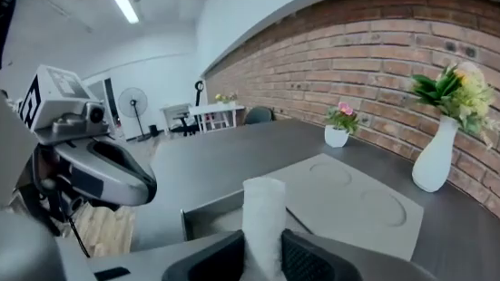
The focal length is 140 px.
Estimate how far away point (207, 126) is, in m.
1.502
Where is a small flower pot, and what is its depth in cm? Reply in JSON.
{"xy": [339, 130], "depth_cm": 44.5}
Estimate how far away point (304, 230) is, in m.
0.191
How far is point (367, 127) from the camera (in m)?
0.513
